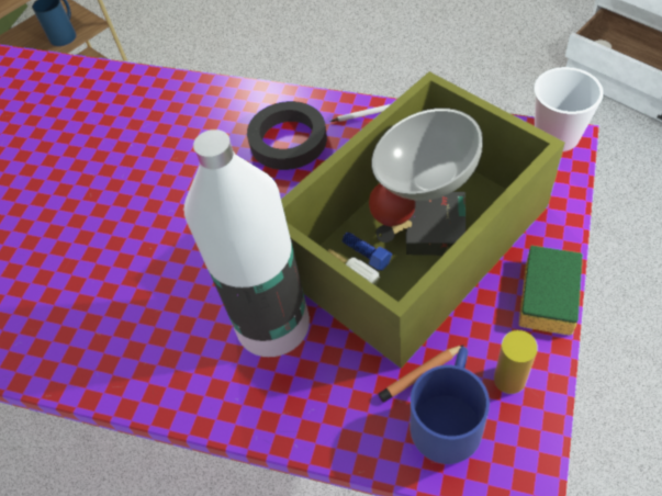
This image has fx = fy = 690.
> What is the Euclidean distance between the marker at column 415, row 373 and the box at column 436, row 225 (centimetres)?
19.3
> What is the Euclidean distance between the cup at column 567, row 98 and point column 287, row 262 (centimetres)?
49.9
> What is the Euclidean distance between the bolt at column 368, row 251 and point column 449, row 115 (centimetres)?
19.0
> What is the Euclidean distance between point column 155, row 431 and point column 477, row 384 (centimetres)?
35.4
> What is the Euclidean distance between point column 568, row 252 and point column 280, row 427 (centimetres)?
38.8
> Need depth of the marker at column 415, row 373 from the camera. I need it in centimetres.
75.9
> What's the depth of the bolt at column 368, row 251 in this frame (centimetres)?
84.7
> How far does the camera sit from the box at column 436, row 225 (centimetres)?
84.8
